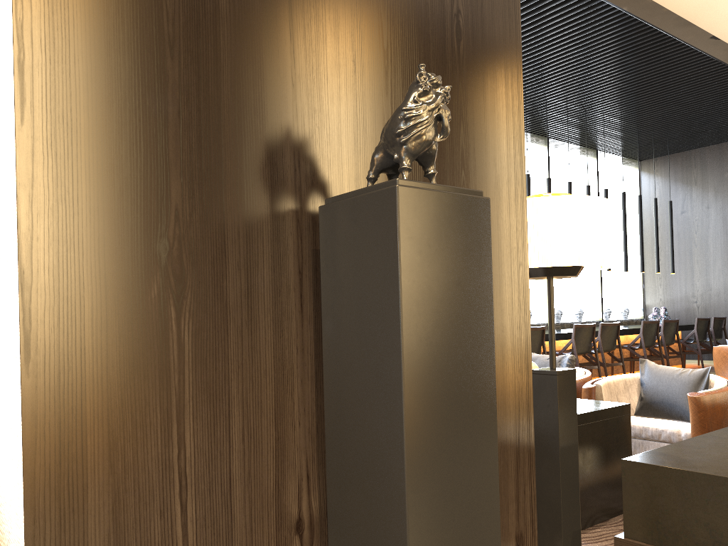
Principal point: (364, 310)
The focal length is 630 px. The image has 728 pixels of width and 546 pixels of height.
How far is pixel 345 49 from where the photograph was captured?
4.50 ft

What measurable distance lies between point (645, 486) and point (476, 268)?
43.6 inches

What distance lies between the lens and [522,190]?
1741 millimetres

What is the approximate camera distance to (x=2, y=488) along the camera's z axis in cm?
127

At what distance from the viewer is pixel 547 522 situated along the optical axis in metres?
1.99

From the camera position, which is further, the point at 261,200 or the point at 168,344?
the point at 261,200

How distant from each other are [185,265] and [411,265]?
407 millimetres

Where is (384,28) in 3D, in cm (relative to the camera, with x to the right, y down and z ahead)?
(5, -65, 144)

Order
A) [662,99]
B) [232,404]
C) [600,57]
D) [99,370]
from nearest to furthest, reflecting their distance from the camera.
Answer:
[99,370], [232,404], [600,57], [662,99]

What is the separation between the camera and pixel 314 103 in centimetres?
132

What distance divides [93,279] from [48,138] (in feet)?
0.76

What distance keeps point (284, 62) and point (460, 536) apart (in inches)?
38.6

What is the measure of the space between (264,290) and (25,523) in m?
0.56

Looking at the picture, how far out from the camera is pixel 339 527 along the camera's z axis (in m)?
1.22

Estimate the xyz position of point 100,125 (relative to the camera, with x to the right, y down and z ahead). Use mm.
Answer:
(-440, -309, 1051)

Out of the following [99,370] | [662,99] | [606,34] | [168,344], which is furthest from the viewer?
[662,99]

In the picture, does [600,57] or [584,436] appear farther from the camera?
[600,57]

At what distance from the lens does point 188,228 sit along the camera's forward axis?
44.9 inches

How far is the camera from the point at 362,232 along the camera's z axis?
114cm

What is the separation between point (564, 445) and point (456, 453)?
0.96 m

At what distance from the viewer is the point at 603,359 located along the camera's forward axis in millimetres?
7968

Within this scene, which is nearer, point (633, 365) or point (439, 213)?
point (439, 213)

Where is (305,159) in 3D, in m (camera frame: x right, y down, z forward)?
(-0.12, -0.31, 1.30)
